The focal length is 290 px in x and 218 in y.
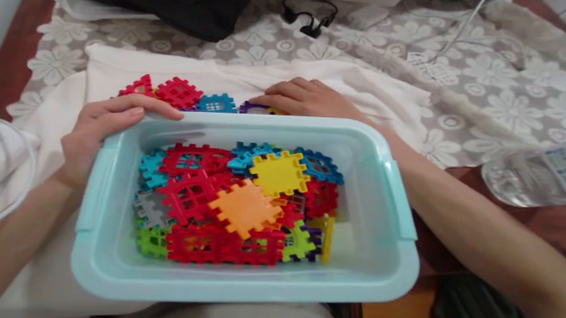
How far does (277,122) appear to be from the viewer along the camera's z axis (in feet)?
0.842

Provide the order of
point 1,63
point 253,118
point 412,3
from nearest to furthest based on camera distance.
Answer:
point 253,118 → point 1,63 → point 412,3

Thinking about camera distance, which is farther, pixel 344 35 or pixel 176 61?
pixel 344 35

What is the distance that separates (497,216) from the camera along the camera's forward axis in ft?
1.111

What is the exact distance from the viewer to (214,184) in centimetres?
25.6

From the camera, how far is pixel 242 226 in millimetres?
246

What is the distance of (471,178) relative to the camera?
438 millimetres

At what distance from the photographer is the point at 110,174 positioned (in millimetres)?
209

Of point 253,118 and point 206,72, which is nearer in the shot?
point 253,118

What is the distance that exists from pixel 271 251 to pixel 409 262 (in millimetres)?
105

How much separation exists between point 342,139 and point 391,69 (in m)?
0.254

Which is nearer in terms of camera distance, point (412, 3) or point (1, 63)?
point (1, 63)

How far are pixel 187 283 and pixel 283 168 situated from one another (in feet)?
0.470

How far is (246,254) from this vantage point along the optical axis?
27.7cm

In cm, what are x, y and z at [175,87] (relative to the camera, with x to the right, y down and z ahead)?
(-14.2, -12.7, 35.7)

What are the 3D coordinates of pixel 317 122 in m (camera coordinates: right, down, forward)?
(0.029, -0.043, 0.263)

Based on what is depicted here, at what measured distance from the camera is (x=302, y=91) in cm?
35.3

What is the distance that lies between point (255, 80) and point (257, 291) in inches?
12.83

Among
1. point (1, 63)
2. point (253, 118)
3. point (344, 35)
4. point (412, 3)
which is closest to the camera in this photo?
point (253, 118)

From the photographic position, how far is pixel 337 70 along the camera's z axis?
435mm

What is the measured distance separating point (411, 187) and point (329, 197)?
101 millimetres

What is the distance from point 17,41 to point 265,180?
1.519 ft

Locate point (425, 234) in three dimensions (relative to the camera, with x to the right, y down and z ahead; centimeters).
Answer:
(15.7, 11.1, 37.8)
